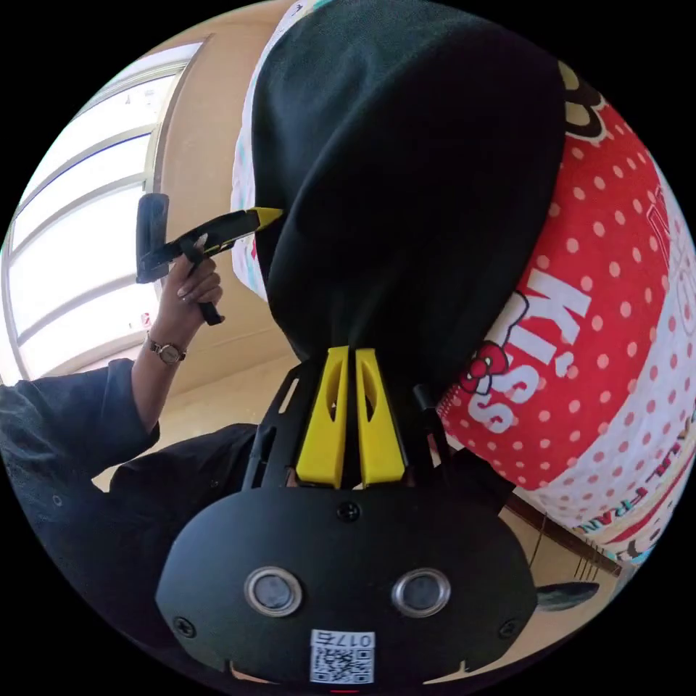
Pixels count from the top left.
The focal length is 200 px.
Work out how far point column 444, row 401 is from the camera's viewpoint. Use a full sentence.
From the lens, point column 444, row 401 is about 134 millimeters away.
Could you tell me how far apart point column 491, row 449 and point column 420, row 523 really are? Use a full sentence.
The straight-line distance between point column 491, row 449 and point column 420, row 523 is 110 millimeters.
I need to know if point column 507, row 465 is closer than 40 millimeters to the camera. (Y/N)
N
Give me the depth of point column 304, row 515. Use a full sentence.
The estimated depth of point column 304, row 515 from the camera is 42 millimeters.
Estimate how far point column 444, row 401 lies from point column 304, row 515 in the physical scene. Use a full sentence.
The 3D distance between point column 304, row 515 and point column 444, row 401 comes to 122 millimeters.
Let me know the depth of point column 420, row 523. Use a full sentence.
From where the picture was taken, point column 420, row 523 is about 40 millimeters away.
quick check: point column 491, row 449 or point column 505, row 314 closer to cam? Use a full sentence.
Comparing point column 491, row 449 and point column 505, row 314, the smaller distance from the camera belongs to point column 505, row 314.
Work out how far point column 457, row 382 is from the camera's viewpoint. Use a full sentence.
Point column 457, row 382 appears at a camera distance of 121 millimeters.
